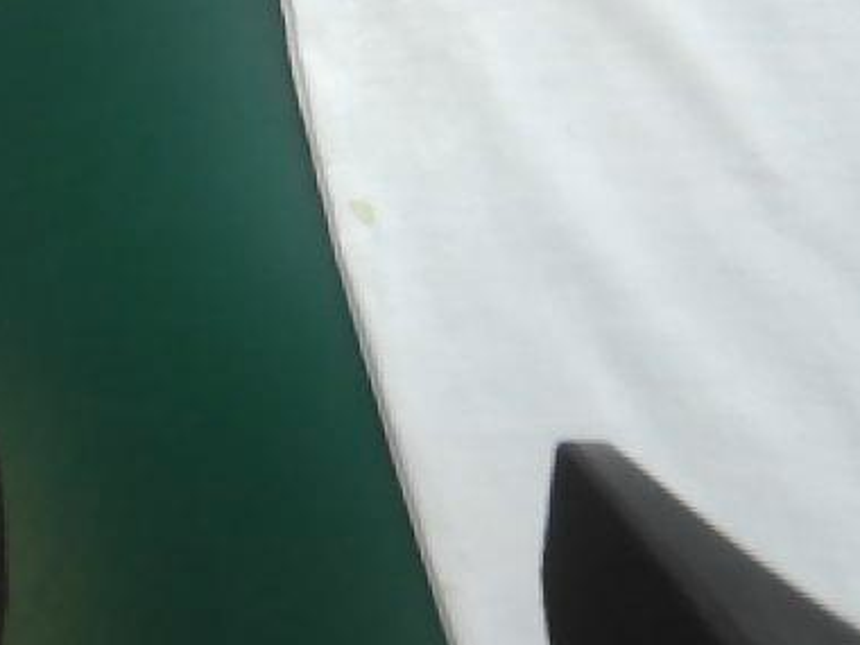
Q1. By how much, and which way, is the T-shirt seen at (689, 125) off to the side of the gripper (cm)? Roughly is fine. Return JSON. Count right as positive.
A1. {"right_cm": 8}

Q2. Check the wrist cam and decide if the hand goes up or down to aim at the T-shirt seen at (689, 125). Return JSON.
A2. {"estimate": "up"}

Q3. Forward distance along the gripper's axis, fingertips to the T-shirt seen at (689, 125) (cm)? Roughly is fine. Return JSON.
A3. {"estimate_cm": 11}

